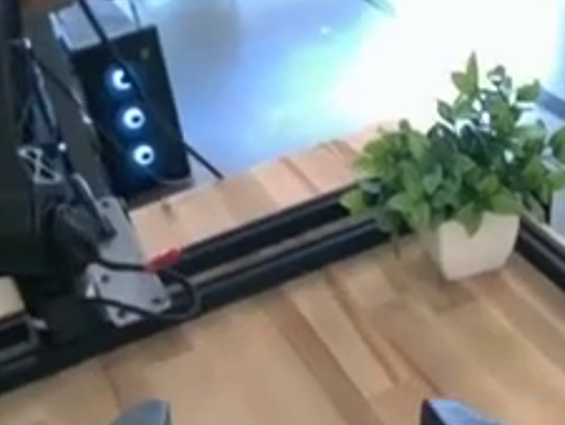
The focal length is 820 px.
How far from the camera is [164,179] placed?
241.5 cm

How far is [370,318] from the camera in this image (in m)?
0.65

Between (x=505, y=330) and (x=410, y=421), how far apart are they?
0.11 m

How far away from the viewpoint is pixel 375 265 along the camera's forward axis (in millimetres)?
705

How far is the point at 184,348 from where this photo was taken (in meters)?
0.66

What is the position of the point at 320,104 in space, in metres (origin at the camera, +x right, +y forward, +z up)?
(0.120, 2.770, 0.350)

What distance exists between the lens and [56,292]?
0.63m

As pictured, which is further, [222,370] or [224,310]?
[224,310]

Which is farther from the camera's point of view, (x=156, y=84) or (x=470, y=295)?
(x=156, y=84)

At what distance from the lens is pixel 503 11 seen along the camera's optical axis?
3.15 metres

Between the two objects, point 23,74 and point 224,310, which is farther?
point 224,310

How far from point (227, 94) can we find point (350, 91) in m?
0.44

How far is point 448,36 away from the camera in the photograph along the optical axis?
3047 millimetres

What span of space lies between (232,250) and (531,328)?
26.0 cm

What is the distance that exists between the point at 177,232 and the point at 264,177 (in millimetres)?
115

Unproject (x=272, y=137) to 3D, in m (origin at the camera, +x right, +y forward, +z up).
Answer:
(-0.036, 2.640, 0.234)

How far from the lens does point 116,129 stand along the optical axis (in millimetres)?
2269

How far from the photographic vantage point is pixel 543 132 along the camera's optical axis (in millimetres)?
617

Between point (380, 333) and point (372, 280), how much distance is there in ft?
0.21

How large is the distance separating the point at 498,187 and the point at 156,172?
1.87 metres

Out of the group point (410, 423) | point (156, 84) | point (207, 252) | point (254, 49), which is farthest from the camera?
point (254, 49)

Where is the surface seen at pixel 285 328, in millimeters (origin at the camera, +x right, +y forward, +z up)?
(1, 658, -94)

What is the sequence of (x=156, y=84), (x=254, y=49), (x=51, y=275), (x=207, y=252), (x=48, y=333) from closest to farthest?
(x=51, y=275)
(x=48, y=333)
(x=207, y=252)
(x=156, y=84)
(x=254, y=49)
